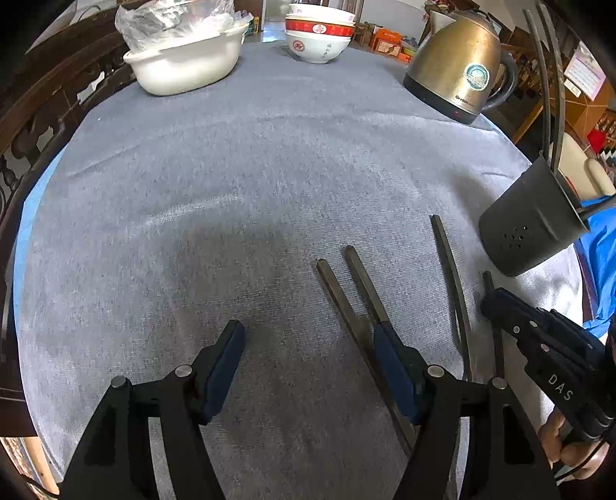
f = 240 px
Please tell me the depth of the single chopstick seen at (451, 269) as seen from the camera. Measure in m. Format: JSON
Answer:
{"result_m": 0.156}
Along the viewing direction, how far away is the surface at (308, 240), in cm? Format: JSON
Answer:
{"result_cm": 15.0}
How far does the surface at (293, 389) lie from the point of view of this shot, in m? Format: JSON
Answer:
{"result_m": 0.112}
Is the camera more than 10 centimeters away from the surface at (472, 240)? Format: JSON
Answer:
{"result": true}
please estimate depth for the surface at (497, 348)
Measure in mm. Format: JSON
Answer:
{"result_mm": 133}
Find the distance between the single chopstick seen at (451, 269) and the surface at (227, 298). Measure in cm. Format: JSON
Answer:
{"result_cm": 15.8}
